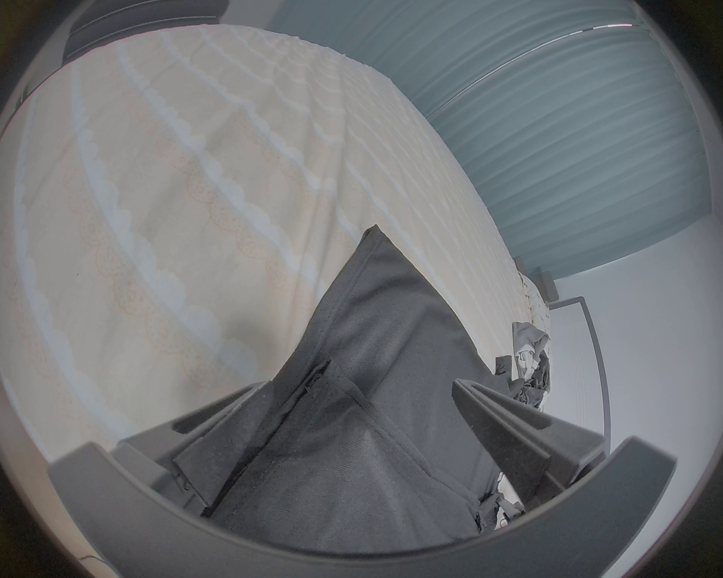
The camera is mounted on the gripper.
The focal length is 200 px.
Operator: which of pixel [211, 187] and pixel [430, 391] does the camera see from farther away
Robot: pixel [430, 391]
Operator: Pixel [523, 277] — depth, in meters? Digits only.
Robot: 1.173
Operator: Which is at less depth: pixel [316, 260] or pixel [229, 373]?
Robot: pixel [229, 373]
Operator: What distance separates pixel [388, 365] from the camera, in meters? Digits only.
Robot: 0.161
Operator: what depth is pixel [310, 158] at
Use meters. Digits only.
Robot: 0.173
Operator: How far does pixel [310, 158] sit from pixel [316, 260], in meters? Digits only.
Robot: 0.114
